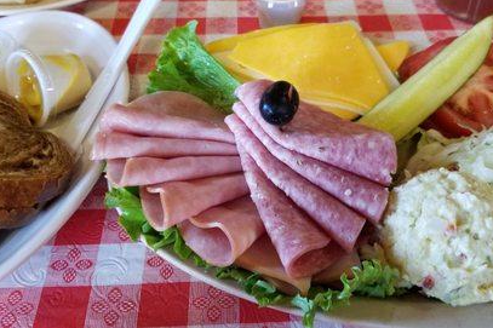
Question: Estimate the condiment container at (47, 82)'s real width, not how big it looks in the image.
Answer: Close to 47 millimeters.

